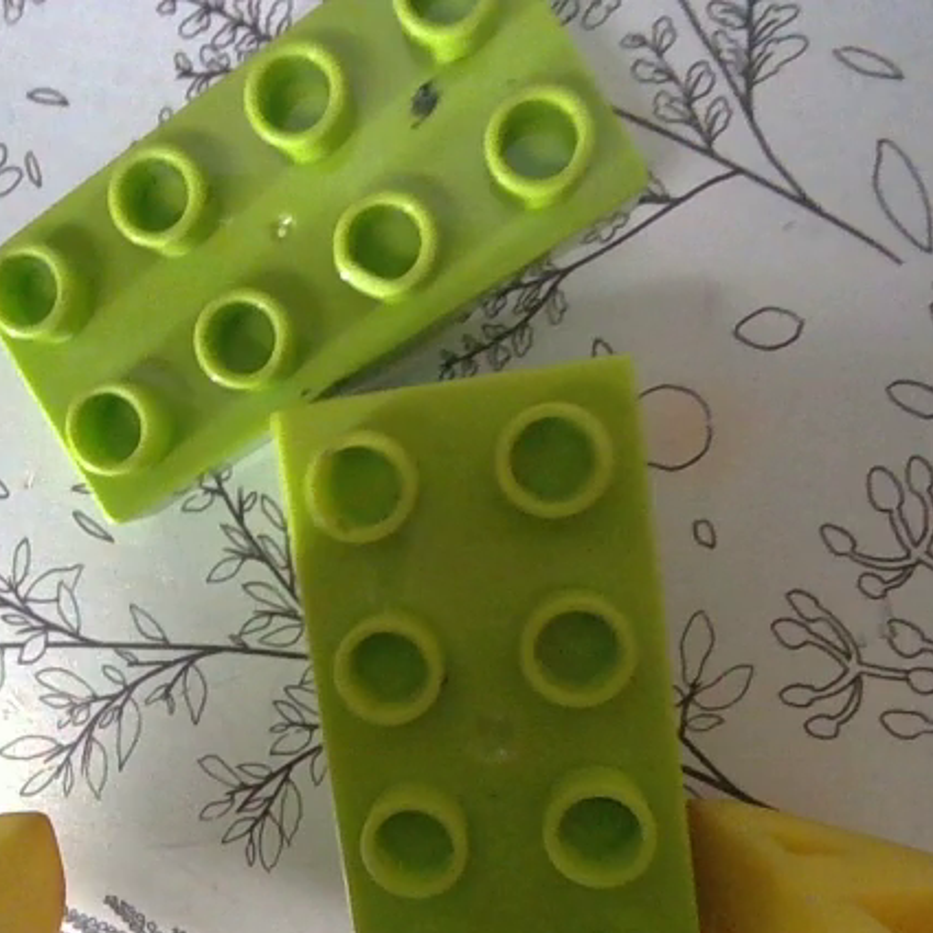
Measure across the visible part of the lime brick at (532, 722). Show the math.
Real size ~ 3.0 cm
Edges: (328, 753), (671, 702)
Size in pixels = sqrt((671 - 328)**2 + (753 - 702)**2) = 347 px
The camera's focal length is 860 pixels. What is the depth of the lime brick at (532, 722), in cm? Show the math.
Distance from the camera = focal length * real size / size in pixels = 860 * 3.0 / 347 = 7.4 cm
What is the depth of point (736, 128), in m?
0.09
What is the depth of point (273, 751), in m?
0.10
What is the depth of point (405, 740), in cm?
7.6
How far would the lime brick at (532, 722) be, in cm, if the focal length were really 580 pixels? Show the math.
Distance from the camera = focal length * real size / size in pixels = 580 * 3.0 / 347 = 5.0 cm
